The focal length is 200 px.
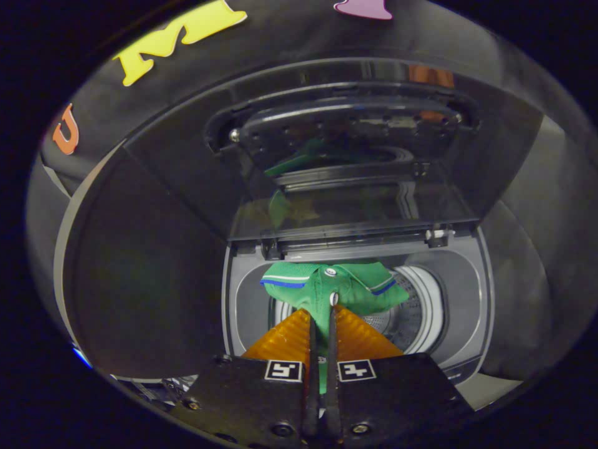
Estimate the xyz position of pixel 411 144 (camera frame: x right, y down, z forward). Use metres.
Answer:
(0.081, -0.069, 0.120)

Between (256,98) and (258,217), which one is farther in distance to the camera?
(258,217)

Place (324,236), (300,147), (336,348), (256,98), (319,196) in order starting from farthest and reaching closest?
(324,236)
(319,196)
(300,147)
(256,98)
(336,348)

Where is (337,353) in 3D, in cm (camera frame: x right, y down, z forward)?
(1.6, 7.1, 7.6)

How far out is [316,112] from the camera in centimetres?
10.6

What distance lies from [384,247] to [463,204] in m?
0.122

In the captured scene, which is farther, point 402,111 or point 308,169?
point 308,169

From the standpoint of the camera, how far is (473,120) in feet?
0.281

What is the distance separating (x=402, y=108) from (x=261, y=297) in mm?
299

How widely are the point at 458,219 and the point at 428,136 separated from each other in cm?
15.5

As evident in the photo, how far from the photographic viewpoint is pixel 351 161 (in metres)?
0.144

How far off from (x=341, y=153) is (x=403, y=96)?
0.223 feet

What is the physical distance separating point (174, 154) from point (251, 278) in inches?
7.82

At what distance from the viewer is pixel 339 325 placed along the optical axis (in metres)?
0.106

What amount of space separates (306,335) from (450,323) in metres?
0.246

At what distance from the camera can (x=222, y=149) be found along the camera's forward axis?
13.9cm

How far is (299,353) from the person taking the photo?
3.04 inches

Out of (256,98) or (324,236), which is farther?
(324,236)

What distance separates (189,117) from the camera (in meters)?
0.109

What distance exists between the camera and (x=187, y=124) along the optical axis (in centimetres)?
11.5

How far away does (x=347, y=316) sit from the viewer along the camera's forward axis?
11.7cm

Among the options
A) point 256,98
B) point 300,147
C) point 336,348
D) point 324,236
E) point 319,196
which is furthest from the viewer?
point 324,236

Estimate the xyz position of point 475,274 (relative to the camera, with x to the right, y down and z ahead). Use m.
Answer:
(0.224, 0.074, 0.174)
